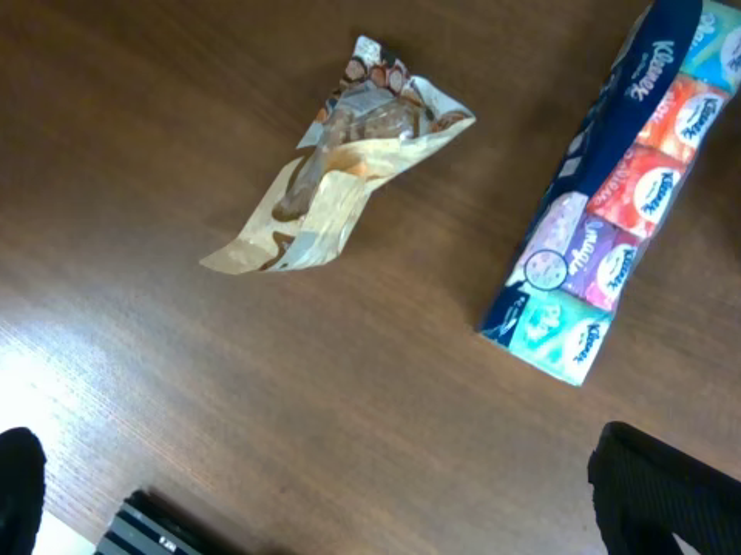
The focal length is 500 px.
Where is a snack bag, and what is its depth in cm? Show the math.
Position in the image: (389, 117)
Opposite edges: (282, 269), (419, 75)
Size in the image = sqrt((419 - 282)^2 + (269 - 75)^2) = 237 px
Real size: about 16.6 cm
Distance = focal length * real size / size in the image = 500 * 16.6 / 237 = 35.0 cm
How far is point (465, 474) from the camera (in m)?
0.384
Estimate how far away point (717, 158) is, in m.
0.373
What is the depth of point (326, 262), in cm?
40.5
